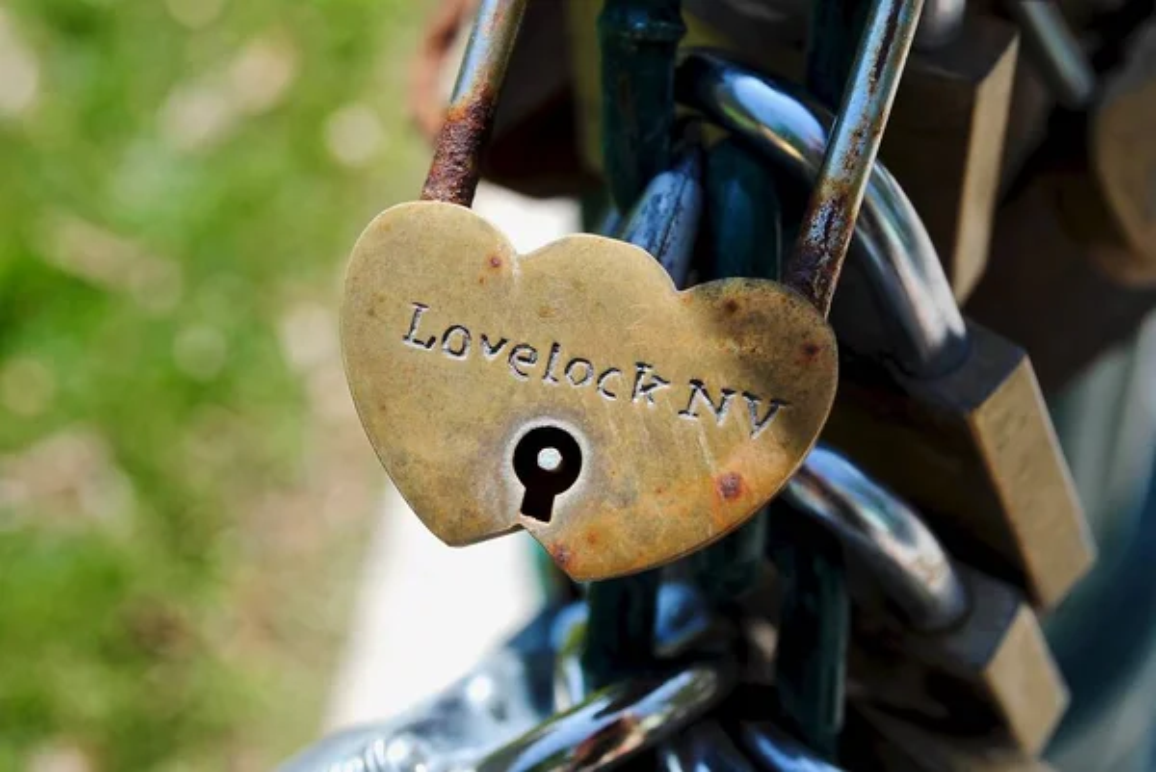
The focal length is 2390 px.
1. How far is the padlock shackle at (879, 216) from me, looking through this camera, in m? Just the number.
0.237
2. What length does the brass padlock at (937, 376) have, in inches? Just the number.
2.8
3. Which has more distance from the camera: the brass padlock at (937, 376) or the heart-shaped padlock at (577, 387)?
brass padlock
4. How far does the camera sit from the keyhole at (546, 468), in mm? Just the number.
210
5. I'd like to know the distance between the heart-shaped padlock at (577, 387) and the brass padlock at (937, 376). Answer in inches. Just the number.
2.5
